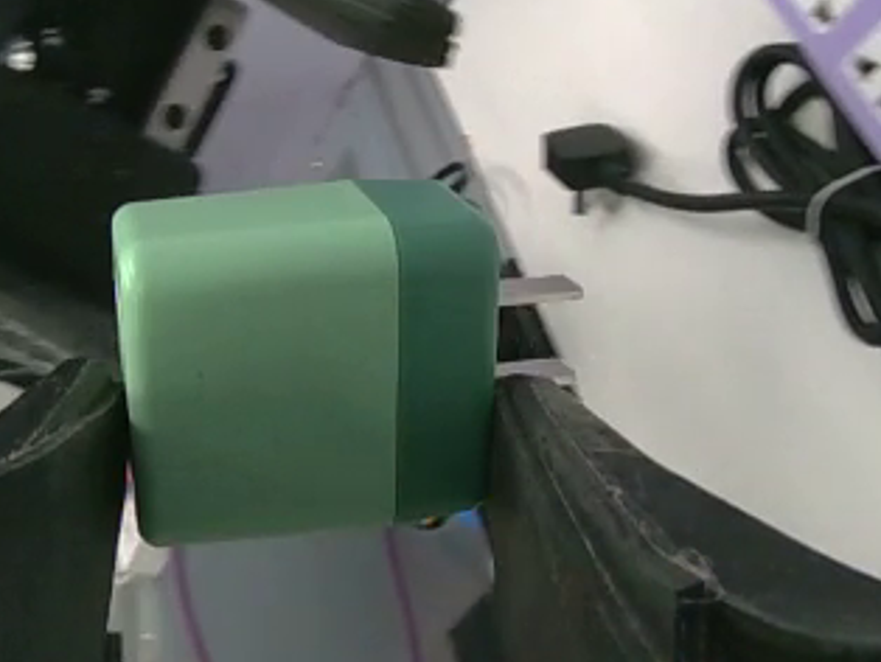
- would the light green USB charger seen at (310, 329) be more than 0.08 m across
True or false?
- False
